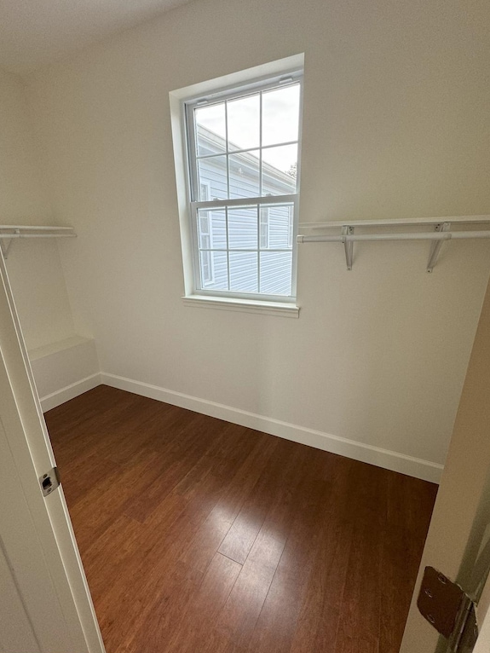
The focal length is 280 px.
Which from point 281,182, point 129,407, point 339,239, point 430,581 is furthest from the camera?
point 129,407

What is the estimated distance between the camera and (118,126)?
1.98m

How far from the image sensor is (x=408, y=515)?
1503 mm

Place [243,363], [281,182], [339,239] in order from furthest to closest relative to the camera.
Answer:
1. [243,363]
2. [281,182]
3. [339,239]

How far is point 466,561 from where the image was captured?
0.37m

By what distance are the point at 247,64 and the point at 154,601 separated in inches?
104

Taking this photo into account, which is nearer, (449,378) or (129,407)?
(449,378)

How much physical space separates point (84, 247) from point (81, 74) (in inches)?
48.2

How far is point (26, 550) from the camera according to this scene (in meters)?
0.54

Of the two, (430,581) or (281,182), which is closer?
(430,581)

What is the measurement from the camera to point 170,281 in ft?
7.17

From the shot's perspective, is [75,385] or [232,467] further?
[75,385]

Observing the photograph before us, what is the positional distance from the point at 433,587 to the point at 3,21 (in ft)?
9.96

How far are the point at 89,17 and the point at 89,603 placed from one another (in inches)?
109

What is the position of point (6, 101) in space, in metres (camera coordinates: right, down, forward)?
(-1.88, -1.77, 2.18)

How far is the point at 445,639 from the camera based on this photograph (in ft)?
1.31

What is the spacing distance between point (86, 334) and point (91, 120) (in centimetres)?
184

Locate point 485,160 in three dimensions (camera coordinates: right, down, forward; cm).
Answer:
(105, -73, 125)

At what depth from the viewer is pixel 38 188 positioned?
2443 mm

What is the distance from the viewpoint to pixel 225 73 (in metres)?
1.62

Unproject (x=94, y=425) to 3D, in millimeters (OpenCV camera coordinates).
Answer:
(-1236, 813, 2245)

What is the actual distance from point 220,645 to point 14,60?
3.61m

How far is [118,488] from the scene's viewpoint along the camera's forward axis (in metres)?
1.67
